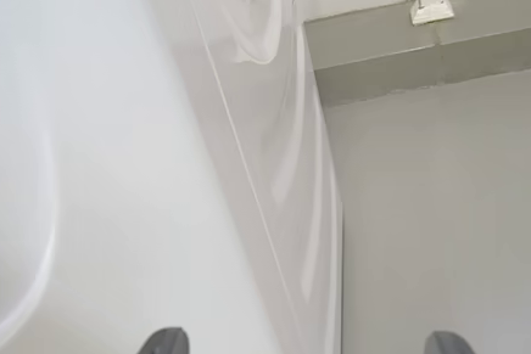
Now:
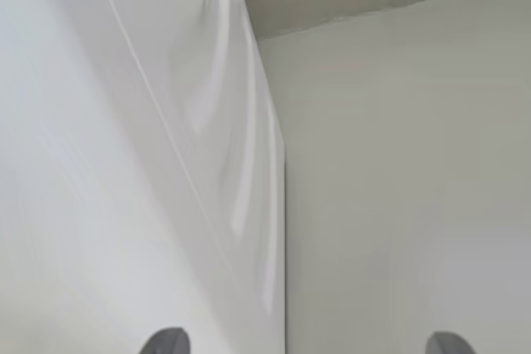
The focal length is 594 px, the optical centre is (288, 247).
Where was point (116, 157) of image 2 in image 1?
[216, 226]
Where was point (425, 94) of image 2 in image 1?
[480, 166]
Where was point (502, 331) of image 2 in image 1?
out of view
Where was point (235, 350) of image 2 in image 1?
out of view
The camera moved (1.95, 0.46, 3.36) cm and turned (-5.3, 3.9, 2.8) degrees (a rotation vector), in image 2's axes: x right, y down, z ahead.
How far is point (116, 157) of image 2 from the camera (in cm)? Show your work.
In image 1: (216, 226)
Lens distortion: small
With the camera's turn undone = (216, 226) rotated by (5.3, -3.9, -2.8) degrees = (172, 175)
Parallax in x = 172 - 116 = 56 px
Pixels from centre = 172 - 288 = -116 px
Depth = (focal length * move right - pixels from centre * move ahead) / parallax = (594 * 1.95 - (-116) * 3.36) / 56 = (1158.3 - (-389.76)) / 56 = 1548.06 / 56 = 27.6 cm
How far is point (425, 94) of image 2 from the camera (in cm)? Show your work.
In image 1: (480, 166)
Lens distortion: small
With the camera's turn undone = (480, 166) rotated by (5.3, -3.9, -2.8) degrees = (434, 103)
Parallax in x = 434 - 425 = 9 px, too small to triangulate
Depth by eye: about 77.3 cm
